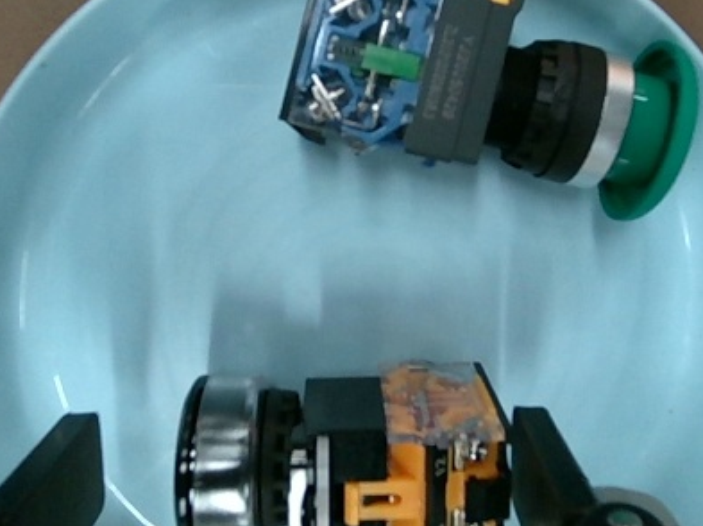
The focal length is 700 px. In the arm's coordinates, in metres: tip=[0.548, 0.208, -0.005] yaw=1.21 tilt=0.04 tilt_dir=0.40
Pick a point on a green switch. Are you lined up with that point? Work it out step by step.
Green switch: at (485, 92)
Where the gripper would land: (310, 423)
Gap right in the picture ≈ 0.037 m
Gap up in the picture ≈ 0.078 m
Picture right, in the arm's axes = (cos(yaw), sin(yaw)) = (cos(1.21), sin(1.21)) = (0.353, 0.936)
Picture up, in the arm's axes = (-sin(yaw), cos(yaw)) = (-0.936, 0.353)
Move = gap right × picture right + gap up × picture up = 0.037 × (0.353, 0.936) + 0.078 × (-0.936, 0.353) = (-0.060, 0.062) m
Goal = tip + move = (0.548, 0.208) + (-0.060, 0.062) = (0.488, 0.270) m
Distance to move = √((-0.060)² + 0.062²) = 0.086 m
Lined up (within 0.02 m)? 0.086 ≥ 0.02, so no
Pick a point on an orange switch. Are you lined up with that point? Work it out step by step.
Orange switch: at (349, 467)
Where the gripper would land: (310, 423)
Gap right in the picture ≈ 0.010 m
Gap up in the picture ≈ 0.006 m, after correcting for the viewing angle (in raw pixels, the point is below the landing spot)
Picture right, in the arm's axes = (cos(yaw), sin(yaw)) = (cos(1.21), sin(1.21)) = (0.353, 0.936)
Picture up, in the arm's axes = (-sin(yaw), cos(yaw)) = (-0.936, 0.353)
Move = gap right × picture right + gap up × picture up = 0.010 × (0.353, 0.936) + 0.006 × (-0.936, 0.353) = (-0.002, 0.011) m
Goal = tip + move = (0.548, 0.208) + (-0.002, 0.011) = (0.546, 0.219) m
Distance to move = √((-0.002)² + 0.011²) = 0.011 m
Lined up (within 0.02 m)? 0.011 < 0.02, so yes
